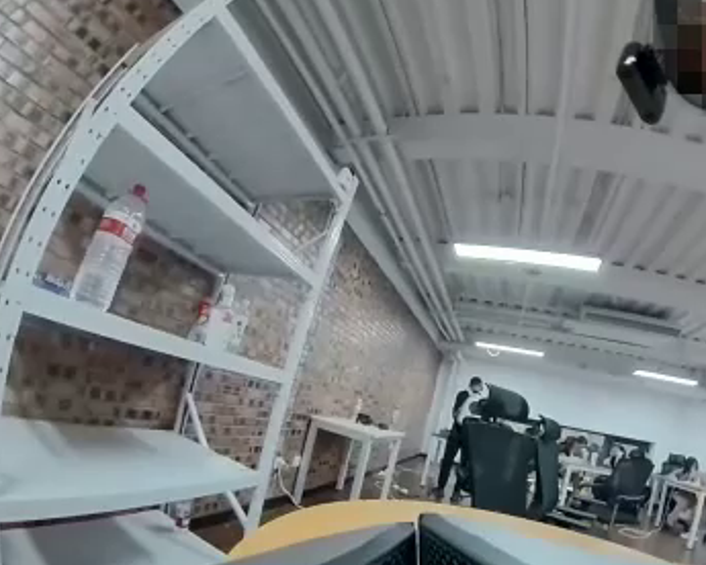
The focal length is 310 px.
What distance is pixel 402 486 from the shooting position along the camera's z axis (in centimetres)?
286.5

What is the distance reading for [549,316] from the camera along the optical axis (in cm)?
356.5

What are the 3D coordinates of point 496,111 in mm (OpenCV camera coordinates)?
(844, -1137, 1827)

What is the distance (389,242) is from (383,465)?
8.974 feet

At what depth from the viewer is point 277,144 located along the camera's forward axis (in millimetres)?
1200

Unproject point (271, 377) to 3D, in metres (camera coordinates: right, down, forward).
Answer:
(-0.301, 0.327, 1.074)

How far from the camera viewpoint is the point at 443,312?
400.8 cm

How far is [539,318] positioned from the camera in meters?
3.64

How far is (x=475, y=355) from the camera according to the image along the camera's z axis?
4.30 m

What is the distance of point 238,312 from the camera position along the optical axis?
1170mm

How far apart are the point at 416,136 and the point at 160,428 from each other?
2.14 meters

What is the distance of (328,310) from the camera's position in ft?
7.84

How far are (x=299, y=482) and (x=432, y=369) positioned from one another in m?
3.37

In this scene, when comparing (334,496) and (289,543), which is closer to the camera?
(289,543)

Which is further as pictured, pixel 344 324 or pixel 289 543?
pixel 344 324

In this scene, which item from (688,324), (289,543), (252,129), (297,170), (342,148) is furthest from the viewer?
(688,324)

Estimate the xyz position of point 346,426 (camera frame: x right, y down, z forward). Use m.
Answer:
(-0.071, 1.035, 2.089)

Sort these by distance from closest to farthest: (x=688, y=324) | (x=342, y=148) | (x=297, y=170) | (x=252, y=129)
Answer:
(x=252, y=129) → (x=297, y=170) → (x=342, y=148) → (x=688, y=324)

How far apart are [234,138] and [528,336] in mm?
4231

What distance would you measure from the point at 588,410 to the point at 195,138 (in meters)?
4.91

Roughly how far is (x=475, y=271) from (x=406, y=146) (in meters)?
1.72

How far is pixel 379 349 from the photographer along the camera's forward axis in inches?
125.64

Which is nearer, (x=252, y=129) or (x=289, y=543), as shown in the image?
(x=289, y=543)
